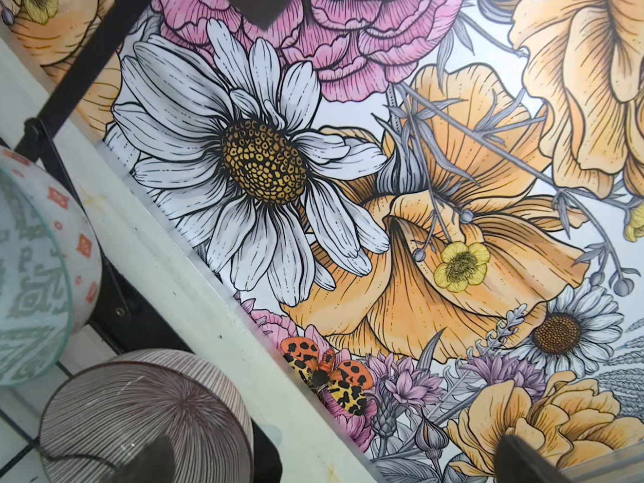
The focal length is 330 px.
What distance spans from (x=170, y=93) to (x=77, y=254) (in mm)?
278

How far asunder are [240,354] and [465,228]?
285 millimetres

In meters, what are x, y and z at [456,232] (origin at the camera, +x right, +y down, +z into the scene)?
(0.153, -0.008, 0.364)

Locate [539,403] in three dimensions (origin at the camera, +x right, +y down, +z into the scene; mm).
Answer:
(289, 201, 404)

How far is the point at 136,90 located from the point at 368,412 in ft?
1.571

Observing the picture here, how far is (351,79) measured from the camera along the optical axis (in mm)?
343

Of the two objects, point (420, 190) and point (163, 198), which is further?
point (163, 198)

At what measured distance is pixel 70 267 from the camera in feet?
0.494

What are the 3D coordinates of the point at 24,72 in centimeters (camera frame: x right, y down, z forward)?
(-29.5, -15.6, 35.5)

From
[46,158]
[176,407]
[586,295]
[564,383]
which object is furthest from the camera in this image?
[564,383]

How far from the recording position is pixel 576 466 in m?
0.416

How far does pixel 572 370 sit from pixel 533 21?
0.368 metres

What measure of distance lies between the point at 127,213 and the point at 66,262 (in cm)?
22.5

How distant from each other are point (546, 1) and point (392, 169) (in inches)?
7.41

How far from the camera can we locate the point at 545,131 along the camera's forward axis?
0.325 m

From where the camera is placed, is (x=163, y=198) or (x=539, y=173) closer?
(x=539, y=173)

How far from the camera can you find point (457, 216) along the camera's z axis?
36.0 centimetres

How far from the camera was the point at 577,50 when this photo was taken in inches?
12.03

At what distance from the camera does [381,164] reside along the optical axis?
0.359m

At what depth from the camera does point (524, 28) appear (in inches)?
12.13

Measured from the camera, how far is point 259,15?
15.4 centimetres

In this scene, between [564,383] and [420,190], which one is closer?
[420,190]

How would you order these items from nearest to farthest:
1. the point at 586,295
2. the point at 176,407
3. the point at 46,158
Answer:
the point at 46,158, the point at 176,407, the point at 586,295
